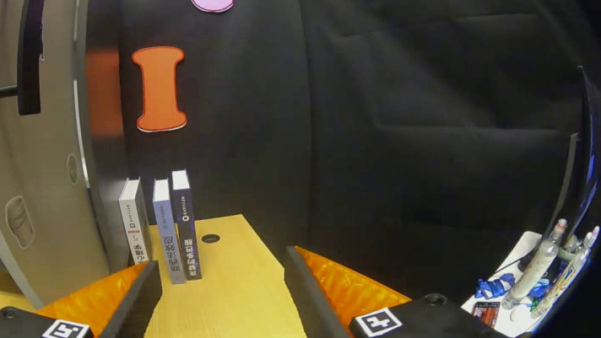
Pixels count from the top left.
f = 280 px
Which of the light wooden bench at pixel column 212, row 324 or the black bar handle at pixel column 30, row 79 is the shorter distance from the camera?
=> The black bar handle.
How far into the scene is point column 259, row 233, counting from the camera?
=> 98.5 cm.
Do you think point column 184, row 221 or point column 239, row 14 is closer to the camera?
=> Point column 184, row 221.
Find the distance between the black bar handle at pixel column 30, row 79 and the light wooden bench at pixel column 212, row 324.
=> 50.1 cm.
Find the distance between point column 127, row 206 and the camera.
=> 43.3 cm.
Estimate depth: point column 278, row 142.
=> 92.3 cm.
